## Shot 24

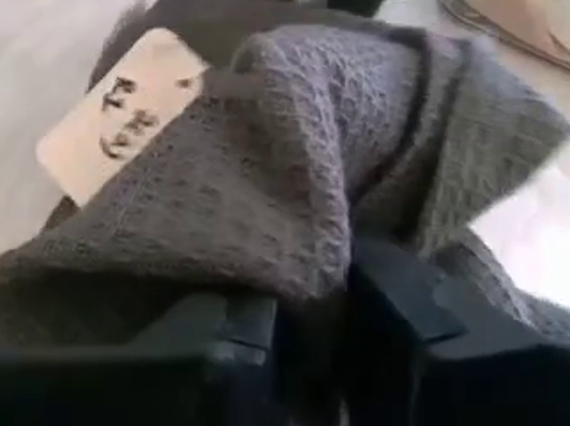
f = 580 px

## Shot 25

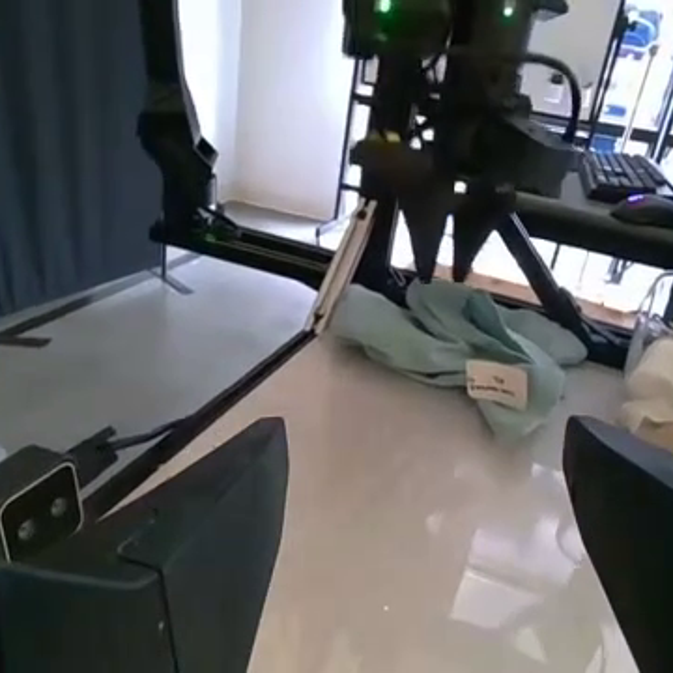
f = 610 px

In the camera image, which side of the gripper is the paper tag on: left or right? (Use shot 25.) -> right
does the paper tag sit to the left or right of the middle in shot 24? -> left
